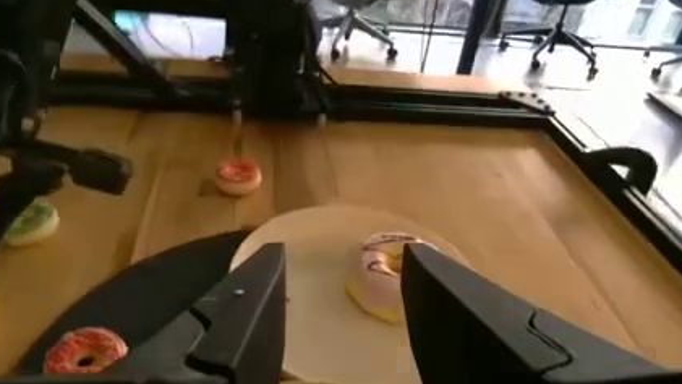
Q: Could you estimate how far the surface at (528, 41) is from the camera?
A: 374.6 cm.
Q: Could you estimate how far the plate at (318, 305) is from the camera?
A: 40.8 cm.
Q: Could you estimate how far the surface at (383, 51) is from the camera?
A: 341.6 cm.
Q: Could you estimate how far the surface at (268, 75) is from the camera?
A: 65.2 cm.
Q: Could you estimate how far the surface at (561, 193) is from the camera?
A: 61.1 cm.
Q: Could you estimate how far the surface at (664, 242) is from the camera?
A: 53.9 cm.
